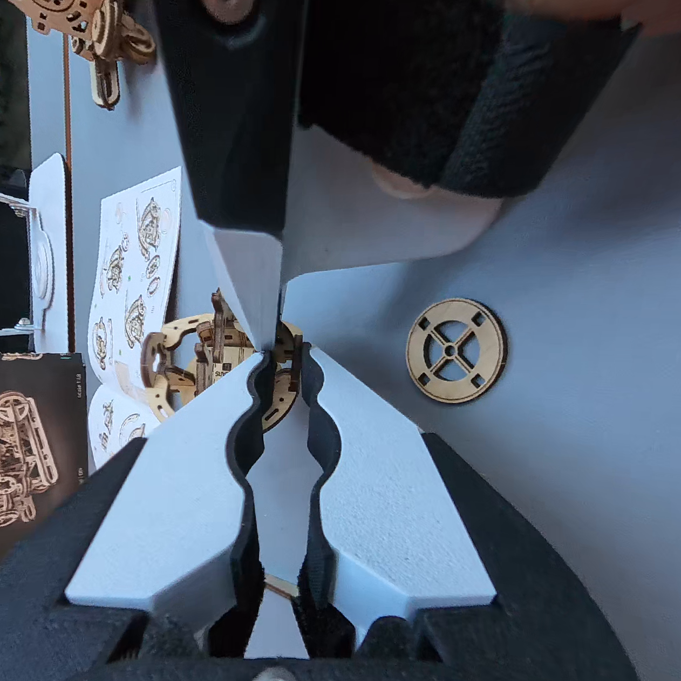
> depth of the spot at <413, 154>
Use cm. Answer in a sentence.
The camera's distance to the spot at <413, 154> comes out to 7.1 centimeters.
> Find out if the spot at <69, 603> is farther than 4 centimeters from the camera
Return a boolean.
True
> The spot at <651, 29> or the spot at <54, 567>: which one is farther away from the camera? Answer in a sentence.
Comparing the spot at <651, 29> with the spot at <54, 567>, the object at greater depth is the spot at <651, 29>.
